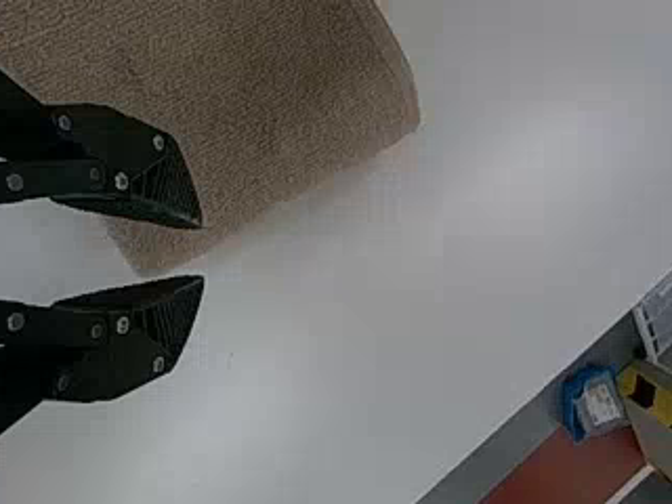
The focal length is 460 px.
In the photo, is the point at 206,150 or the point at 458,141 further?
the point at 458,141

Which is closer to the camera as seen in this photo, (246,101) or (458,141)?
(246,101)

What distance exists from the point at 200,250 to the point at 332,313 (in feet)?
0.35

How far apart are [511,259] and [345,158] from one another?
0.596ft

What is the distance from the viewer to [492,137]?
12.72 inches

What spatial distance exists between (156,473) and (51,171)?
0.27m

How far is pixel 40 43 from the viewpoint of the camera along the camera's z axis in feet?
0.69

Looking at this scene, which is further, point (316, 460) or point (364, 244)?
point (316, 460)

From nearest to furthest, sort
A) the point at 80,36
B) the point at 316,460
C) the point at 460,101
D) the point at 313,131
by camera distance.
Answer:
1. the point at 80,36
2. the point at 313,131
3. the point at 460,101
4. the point at 316,460

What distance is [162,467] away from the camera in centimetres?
32.4

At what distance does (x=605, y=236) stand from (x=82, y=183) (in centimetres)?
41.8

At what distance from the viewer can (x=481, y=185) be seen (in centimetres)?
33.5

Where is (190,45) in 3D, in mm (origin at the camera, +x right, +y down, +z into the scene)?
(-73, -103, 229)

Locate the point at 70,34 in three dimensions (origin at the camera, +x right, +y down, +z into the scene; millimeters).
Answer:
(-122, -100, 213)

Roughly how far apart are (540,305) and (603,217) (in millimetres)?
96

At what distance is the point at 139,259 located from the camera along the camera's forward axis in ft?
0.83

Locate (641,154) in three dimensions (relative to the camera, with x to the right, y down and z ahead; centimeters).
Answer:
(26.7, -8.5, 38.2)

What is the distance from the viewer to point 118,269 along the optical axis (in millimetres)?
265

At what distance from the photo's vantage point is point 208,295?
290 mm

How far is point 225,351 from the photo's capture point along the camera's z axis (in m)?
0.31

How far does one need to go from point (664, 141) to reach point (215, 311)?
15.89 inches

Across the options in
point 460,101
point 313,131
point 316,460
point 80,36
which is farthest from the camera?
point 316,460

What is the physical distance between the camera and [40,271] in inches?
9.89
